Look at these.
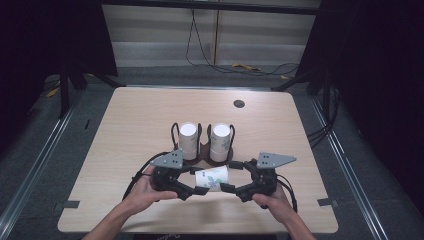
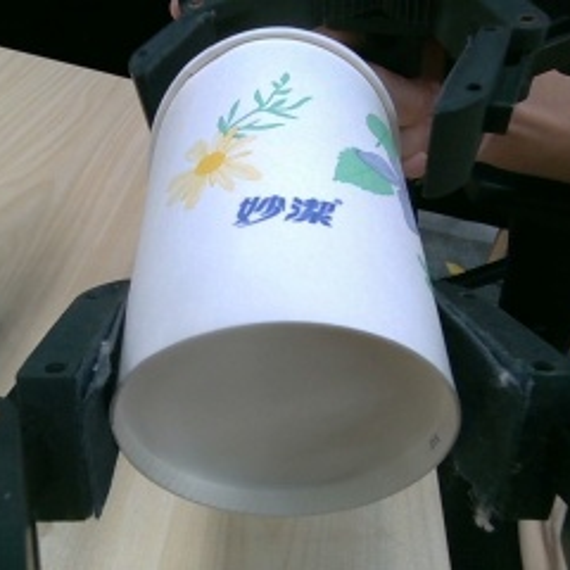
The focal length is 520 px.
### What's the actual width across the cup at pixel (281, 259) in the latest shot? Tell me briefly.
Something like 4.9 centimetres.

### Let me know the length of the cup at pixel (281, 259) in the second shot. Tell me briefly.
Probably 8.8 centimetres.

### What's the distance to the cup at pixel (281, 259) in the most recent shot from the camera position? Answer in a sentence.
I'd estimate 6.9 centimetres.

